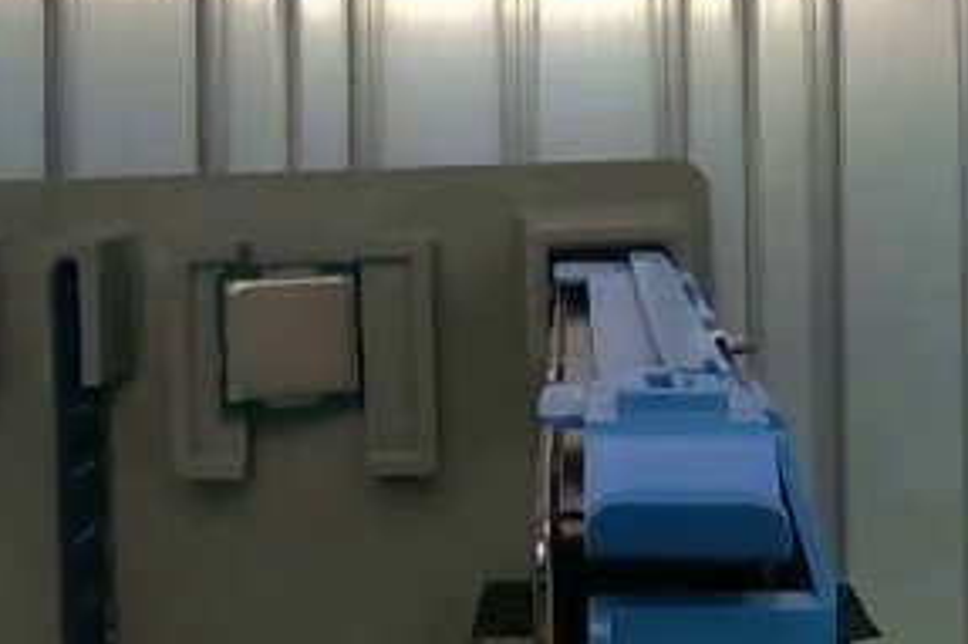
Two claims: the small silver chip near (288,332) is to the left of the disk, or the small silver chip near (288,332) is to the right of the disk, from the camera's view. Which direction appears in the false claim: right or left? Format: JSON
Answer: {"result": "right"}
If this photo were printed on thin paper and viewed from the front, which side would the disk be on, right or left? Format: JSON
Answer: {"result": "right"}
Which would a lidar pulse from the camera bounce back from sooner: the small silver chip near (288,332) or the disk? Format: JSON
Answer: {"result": "the disk"}
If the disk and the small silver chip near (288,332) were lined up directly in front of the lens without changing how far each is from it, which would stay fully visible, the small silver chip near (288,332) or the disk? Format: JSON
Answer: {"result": "the disk"}
